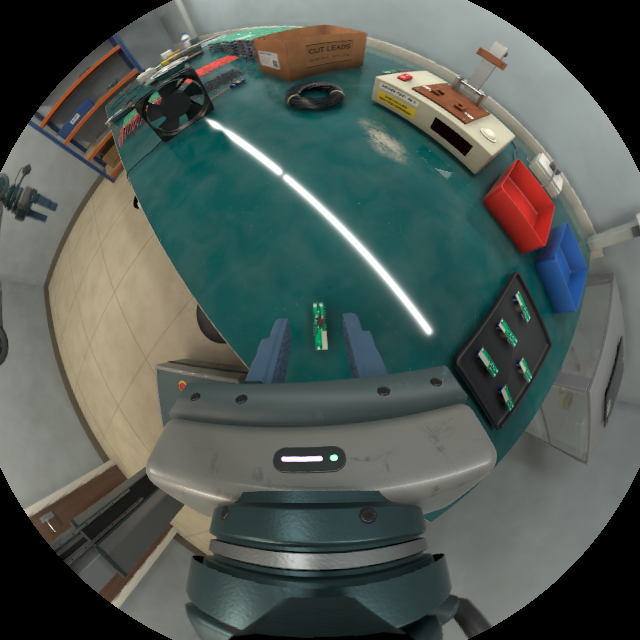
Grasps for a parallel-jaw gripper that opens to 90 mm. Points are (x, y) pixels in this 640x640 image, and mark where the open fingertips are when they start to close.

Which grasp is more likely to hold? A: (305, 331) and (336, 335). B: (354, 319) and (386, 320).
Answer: A

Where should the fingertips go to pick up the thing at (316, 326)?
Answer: [[303, 326], [337, 325]]

